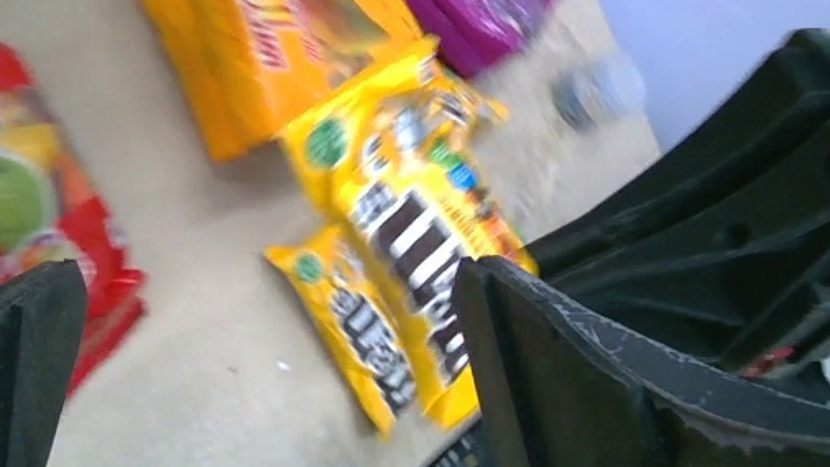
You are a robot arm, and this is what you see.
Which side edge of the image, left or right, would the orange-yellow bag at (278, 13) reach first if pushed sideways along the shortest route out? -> Left.
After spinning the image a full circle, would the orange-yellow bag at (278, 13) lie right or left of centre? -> Left.
